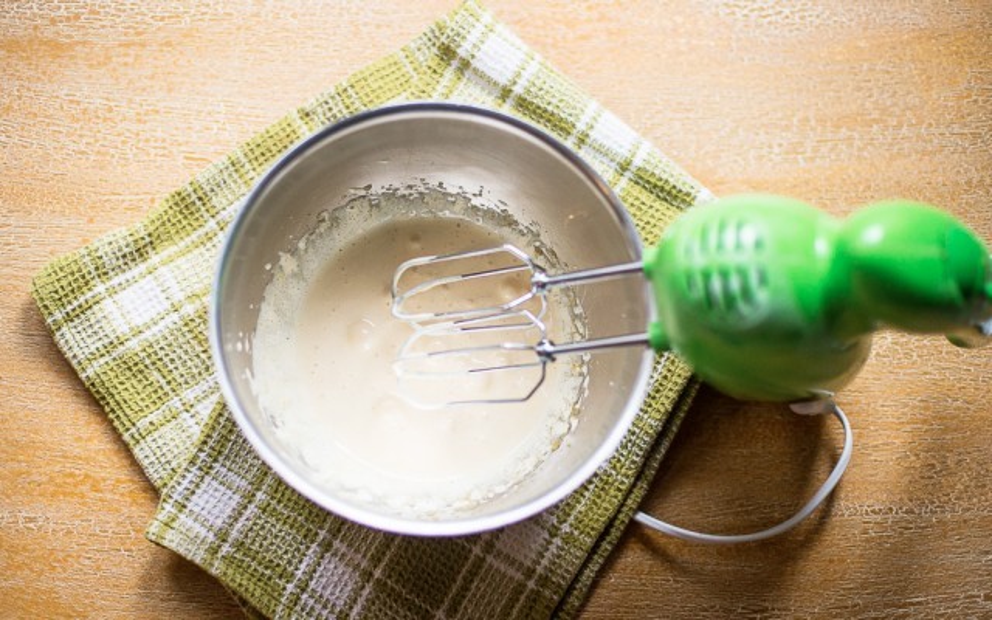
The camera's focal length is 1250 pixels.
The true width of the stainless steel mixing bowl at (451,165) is twenty-two centimetres.
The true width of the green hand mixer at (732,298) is eight centimetres.
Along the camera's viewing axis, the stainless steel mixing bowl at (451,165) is sixty-eight centimetres out.
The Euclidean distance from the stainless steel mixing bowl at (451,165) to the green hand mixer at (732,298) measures twenty-two centimetres.
